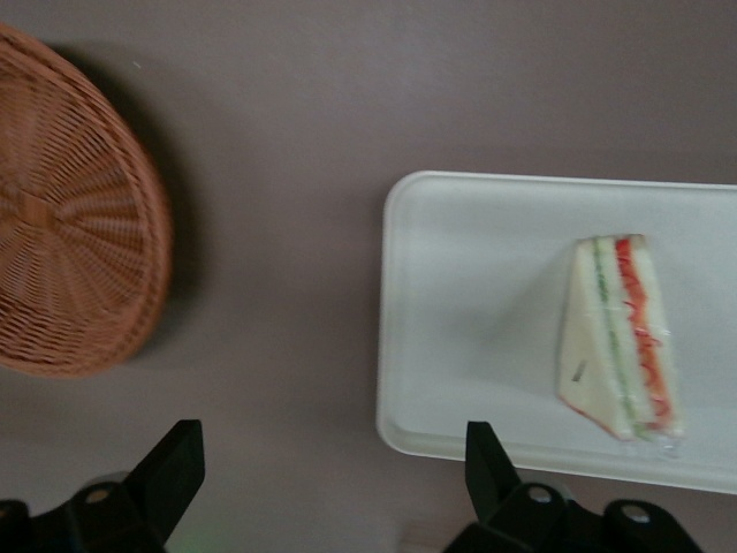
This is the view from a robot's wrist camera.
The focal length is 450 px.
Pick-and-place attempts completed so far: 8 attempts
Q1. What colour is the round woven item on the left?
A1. The round woven item is reddish-brown.

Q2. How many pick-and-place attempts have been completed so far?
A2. 8 attempts

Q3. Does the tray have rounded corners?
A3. Yes, the tray's corners are rounded.

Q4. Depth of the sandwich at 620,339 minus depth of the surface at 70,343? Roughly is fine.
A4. -12 centimeters

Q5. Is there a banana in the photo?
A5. No, there isn't.

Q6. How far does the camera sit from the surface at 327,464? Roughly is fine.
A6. 46 centimeters

